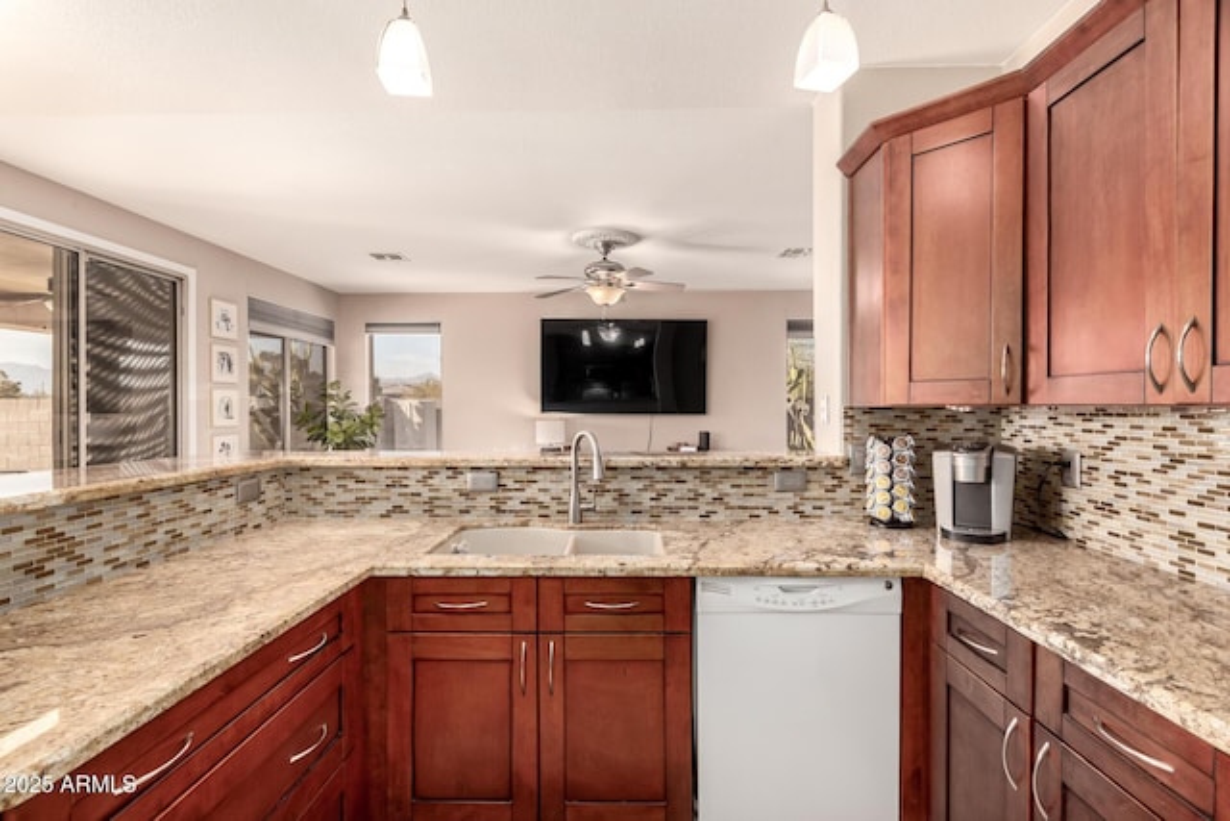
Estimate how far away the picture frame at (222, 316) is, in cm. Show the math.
Opposite edges: (223, 300), (223, 339)
Actual span ≈ 27.2 cm
Span in pixels = 339 − 300 = 39 px
Focal length ≈ 620 px
Distance = focal length × actual span ÷ span in pixels = 620 × 27.2 ÷ 39 = 432.4 cm
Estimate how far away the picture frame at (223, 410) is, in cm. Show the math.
Opposite edges: (225, 389), (225, 426)
Actual span ≈ 25.8 cm
Span in pixels = 426 − 389 = 37 px
Distance = focal length × actual span ÷ span in pixels = 620 × 25.8 ÷ 37 = 432.3 cm
